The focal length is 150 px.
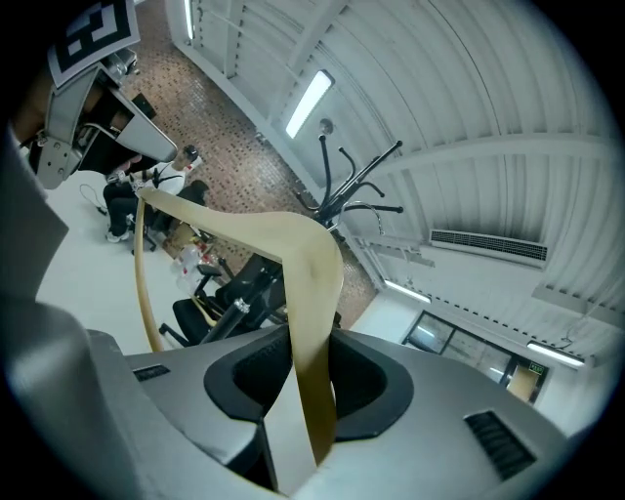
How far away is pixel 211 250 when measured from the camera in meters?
3.378

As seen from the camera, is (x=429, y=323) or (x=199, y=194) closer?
(x=199, y=194)

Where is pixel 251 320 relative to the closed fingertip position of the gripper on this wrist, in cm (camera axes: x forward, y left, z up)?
(148.3, 69.9, -83.3)

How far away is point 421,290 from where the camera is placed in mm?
4714

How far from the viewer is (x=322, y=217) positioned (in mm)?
709

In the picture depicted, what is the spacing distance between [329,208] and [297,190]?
11.959 ft

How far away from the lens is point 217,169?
3054 mm

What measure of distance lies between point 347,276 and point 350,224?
1.926 meters

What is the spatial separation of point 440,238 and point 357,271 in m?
3.588

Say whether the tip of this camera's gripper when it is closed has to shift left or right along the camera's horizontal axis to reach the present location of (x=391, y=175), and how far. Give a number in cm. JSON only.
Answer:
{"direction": "right", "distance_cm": 160.5}

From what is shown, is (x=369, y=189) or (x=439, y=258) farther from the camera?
(x=369, y=189)

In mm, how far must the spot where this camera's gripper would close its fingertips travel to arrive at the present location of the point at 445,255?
3388

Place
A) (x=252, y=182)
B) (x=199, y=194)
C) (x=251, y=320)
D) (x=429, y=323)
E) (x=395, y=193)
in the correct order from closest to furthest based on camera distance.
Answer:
(x=251, y=320)
(x=199, y=194)
(x=395, y=193)
(x=252, y=182)
(x=429, y=323)

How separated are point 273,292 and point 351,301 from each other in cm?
474.8

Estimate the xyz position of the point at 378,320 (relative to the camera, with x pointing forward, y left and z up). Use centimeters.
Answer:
(542.7, -276.1, -306.4)

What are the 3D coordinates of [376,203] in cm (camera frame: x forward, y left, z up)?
(351.8, -165.6, 108.0)

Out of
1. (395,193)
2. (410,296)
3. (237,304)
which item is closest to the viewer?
(237,304)

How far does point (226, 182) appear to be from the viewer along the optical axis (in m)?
3.220

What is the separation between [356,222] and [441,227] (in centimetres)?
267.4

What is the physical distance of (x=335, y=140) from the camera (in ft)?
9.540

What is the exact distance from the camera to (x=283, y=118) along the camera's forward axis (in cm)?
328.8

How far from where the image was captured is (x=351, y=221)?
498.9 centimetres

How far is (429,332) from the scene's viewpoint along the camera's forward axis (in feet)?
13.391

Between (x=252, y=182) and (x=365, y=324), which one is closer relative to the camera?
(x=252, y=182)

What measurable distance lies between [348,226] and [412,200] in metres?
2.509

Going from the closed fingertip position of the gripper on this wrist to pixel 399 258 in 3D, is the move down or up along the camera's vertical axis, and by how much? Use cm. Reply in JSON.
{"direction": "down", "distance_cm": 30.6}

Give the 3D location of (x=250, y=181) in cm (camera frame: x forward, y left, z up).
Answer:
(348.1, 154.9, 166.6)
